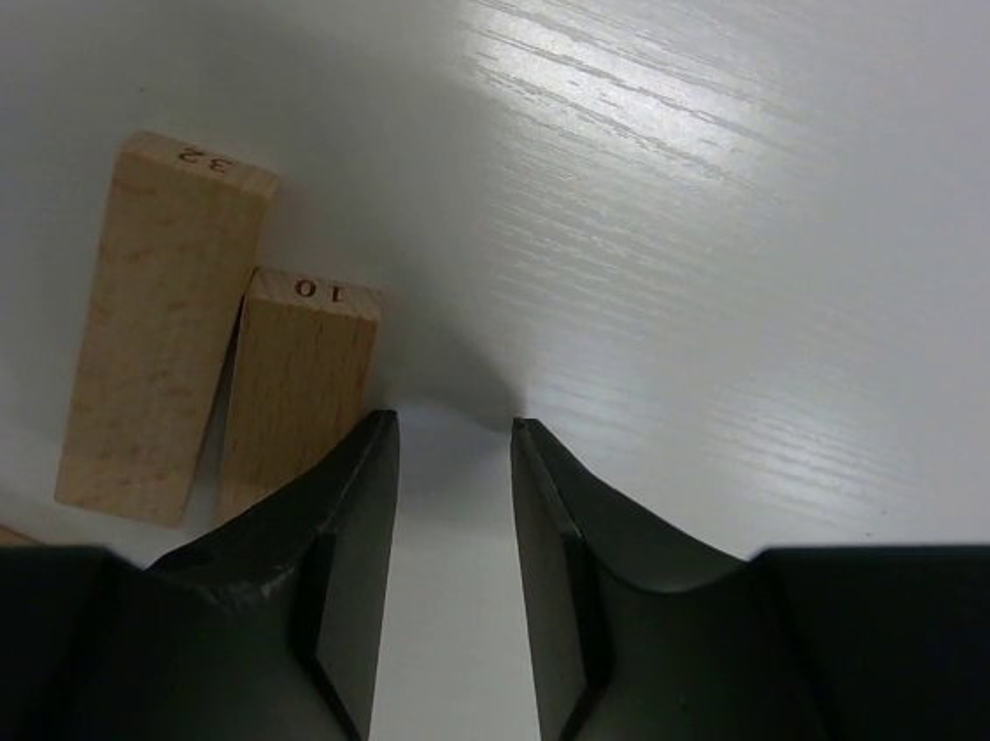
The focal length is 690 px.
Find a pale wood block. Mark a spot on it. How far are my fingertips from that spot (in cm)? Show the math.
Where the fingertips would meet: pixel (448, 429), depth ≈ 14.9 cm
Pale wood block: pixel (186, 211), depth ≈ 11.4 cm
Forward = object depth - fingertip depth = 11.4 - 14.9 = -3.5 cm
Right of the fingertips ≈ -4.3 cm
Down from the fingertips ≈ -4.1 cm
Straight-line distance = sqrt(forward^2 + right^2 + down^2) = sqrt((-3.5)^2 + (-4.3)^2 + (-4.1)^2) = 6.9 cm
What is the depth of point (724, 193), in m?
0.134
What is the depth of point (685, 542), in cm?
7.8
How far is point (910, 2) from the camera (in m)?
0.122
